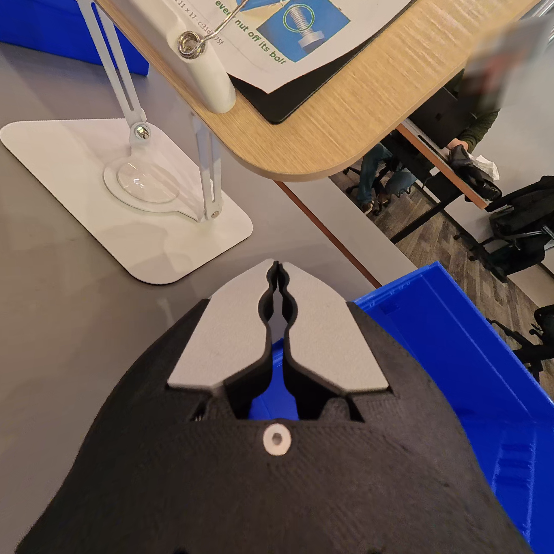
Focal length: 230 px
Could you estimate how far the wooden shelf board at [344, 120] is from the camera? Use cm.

I'd say 11.2 cm.

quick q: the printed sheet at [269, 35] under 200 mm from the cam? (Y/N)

Y

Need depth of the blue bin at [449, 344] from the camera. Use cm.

About 30.9 cm from the camera.

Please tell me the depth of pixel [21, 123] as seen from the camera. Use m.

Its depth is about 0.235 m.

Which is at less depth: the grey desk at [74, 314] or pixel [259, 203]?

The grey desk at [74, 314] is closest.

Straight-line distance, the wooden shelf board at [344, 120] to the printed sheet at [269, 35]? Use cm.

approx 5.6 cm

